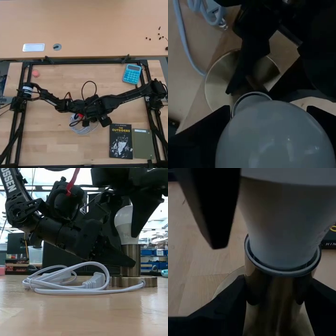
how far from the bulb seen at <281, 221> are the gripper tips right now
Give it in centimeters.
6.6 centimeters
